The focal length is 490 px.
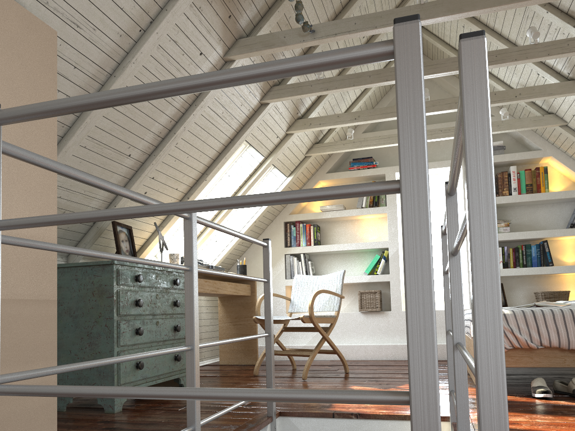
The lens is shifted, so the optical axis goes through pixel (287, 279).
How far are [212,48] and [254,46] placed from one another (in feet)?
0.75

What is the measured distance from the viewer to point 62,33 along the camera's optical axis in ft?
6.32

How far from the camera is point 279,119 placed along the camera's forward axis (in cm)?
364

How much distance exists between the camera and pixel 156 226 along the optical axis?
3125 millimetres

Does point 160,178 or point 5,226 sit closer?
point 5,226

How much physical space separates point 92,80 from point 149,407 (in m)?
1.60

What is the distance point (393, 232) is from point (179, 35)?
2877 millimetres

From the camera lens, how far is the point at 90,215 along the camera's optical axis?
2.31 feet

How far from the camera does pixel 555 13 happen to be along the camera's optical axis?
2840mm

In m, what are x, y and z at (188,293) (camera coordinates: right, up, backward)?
(-0.31, -0.04, -1.57)

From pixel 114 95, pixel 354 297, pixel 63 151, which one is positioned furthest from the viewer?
pixel 354 297

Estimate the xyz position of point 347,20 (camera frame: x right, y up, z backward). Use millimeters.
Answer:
(307, 1319, -2512)

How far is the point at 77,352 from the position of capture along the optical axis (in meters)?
2.54

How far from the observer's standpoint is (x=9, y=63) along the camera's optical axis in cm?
162

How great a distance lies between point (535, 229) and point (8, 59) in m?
4.34

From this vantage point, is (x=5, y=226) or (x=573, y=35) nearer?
(x=5, y=226)

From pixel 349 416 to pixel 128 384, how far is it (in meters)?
1.16

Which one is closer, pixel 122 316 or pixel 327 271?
pixel 122 316

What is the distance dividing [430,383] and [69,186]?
8.09ft

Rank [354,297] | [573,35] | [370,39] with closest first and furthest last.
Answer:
1. [573,35]
2. [370,39]
3. [354,297]

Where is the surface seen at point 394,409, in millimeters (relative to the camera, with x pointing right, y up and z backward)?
(508, -616, -2345)

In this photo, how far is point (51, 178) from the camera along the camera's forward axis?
5.82 ft

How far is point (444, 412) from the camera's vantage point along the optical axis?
2.23m
